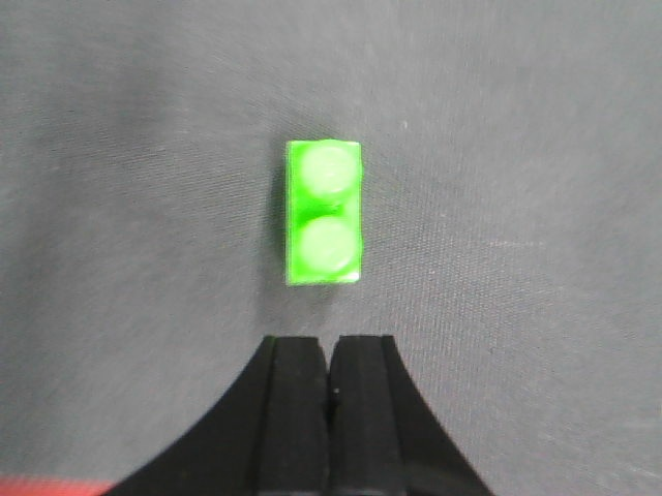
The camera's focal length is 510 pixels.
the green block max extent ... 61 millimeters
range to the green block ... 223 millimeters
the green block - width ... 34 millimeters
